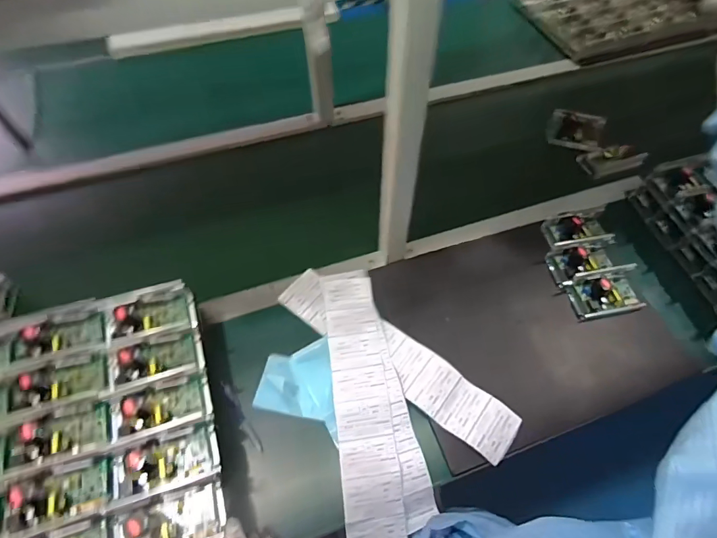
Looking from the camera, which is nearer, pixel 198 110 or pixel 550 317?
pixel 550 317

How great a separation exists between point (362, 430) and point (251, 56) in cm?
128.2

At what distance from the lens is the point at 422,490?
61.9 cm

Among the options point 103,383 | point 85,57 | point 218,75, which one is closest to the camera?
point 103,383

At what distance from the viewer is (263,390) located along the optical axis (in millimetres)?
700

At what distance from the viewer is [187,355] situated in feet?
2.169

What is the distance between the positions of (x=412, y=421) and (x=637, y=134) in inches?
36.68

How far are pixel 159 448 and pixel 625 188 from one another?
105.7 centimetres

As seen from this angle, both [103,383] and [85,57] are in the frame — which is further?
[85,57]

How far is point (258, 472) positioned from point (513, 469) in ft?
1.325

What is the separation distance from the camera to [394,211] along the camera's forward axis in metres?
0.711

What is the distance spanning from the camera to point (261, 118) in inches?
61.28

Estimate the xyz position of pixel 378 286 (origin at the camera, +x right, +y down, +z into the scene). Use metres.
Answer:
(0.041, 0.036, 0.816)

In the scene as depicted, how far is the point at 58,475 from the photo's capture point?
1.833 ft

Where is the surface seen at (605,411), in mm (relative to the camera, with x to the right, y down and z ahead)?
(413, 240, 661)

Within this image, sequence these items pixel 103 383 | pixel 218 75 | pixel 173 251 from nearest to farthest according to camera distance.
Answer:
1. pixel 103 383
2. pixel 218 75
3. pixel 173 251

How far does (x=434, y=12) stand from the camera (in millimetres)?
442

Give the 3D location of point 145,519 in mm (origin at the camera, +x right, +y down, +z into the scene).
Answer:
(-257, 305, 506)

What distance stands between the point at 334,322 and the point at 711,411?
1.891 feet

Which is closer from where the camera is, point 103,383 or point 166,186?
point 103,383

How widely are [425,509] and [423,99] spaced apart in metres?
0.587

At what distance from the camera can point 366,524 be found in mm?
599

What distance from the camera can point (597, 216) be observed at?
0.854m
